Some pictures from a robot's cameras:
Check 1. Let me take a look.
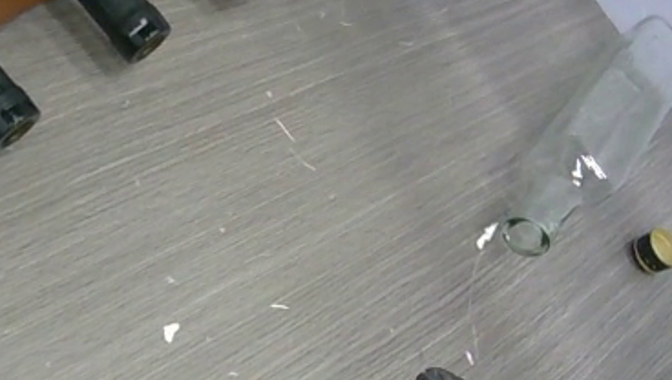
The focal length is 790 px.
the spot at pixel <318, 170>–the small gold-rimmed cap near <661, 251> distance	0.26 m.
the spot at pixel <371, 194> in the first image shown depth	0.49 m.
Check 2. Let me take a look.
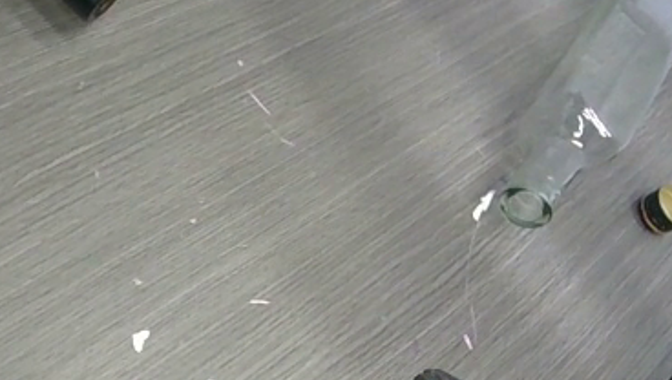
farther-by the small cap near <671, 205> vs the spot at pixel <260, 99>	0.12 m.
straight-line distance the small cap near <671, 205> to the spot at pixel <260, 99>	0.29 m.
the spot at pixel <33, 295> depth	0.32 m.
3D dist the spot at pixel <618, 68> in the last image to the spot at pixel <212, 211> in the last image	0.28 m.
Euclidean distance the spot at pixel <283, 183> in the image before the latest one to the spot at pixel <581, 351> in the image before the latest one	0.22 m.
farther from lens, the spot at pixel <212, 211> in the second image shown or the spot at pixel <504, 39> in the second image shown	The spot at pixel <504, 39> in the second image shown.
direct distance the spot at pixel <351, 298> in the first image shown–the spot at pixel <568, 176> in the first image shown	0.17 m.
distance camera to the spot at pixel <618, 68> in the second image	0.52 m.
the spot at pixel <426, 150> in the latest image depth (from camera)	0.48 m.
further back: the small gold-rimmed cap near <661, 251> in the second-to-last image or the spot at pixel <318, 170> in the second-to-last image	The small gold-rimmed cap near <661, 251> in the second-to-last image.
